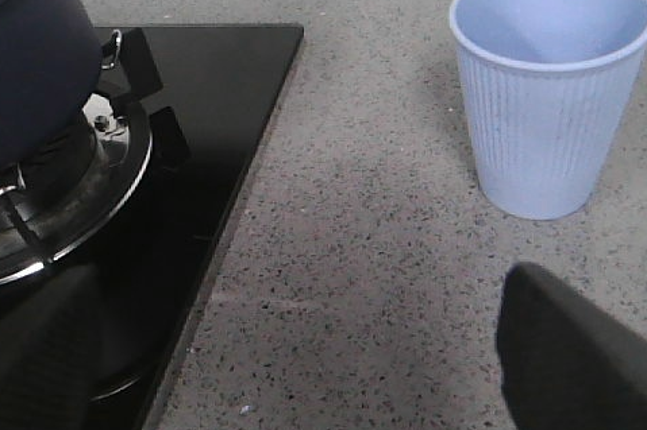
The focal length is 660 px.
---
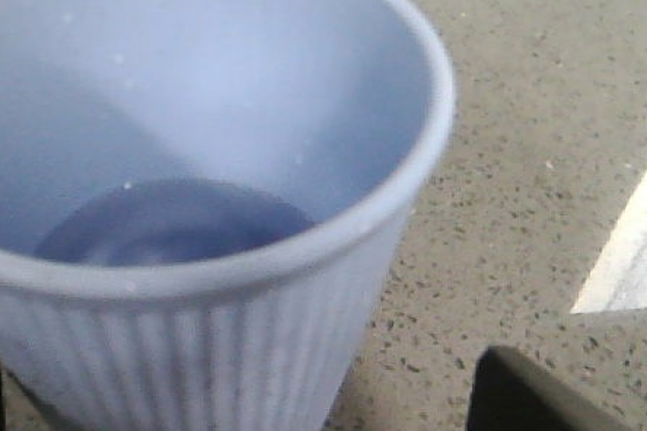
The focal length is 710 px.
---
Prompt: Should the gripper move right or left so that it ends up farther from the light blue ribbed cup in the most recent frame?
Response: right

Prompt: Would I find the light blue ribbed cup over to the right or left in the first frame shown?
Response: right

